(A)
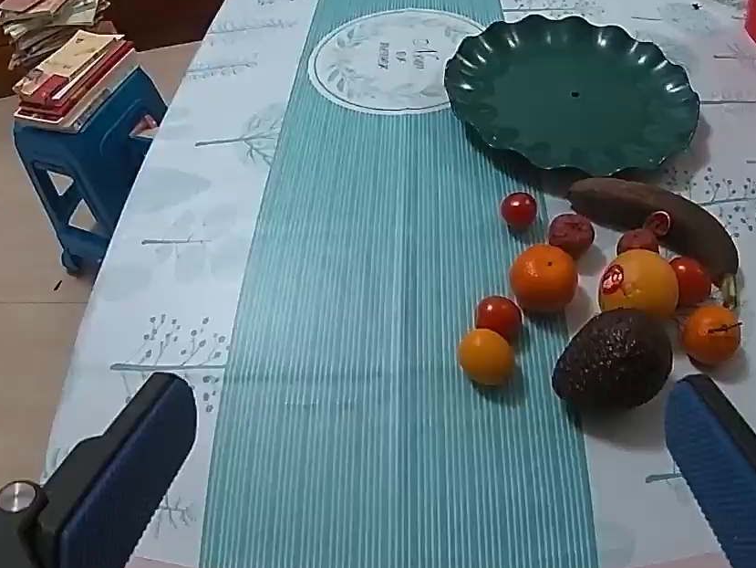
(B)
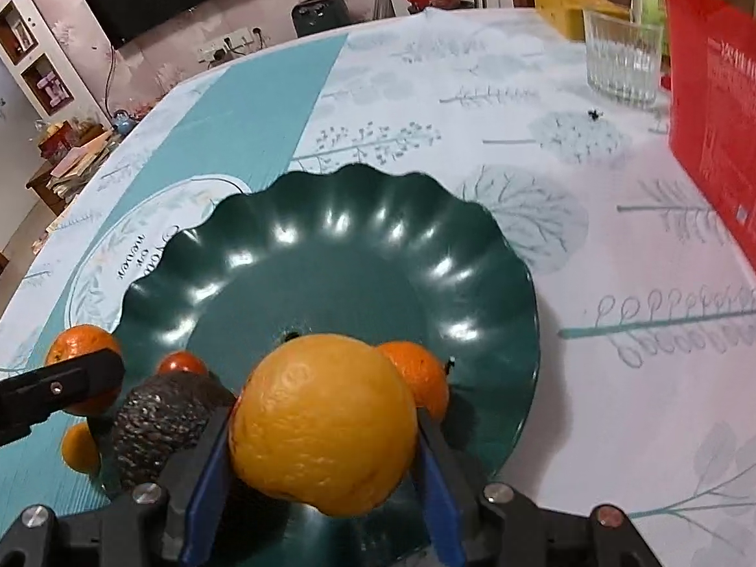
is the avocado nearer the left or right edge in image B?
Left
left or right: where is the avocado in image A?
Right
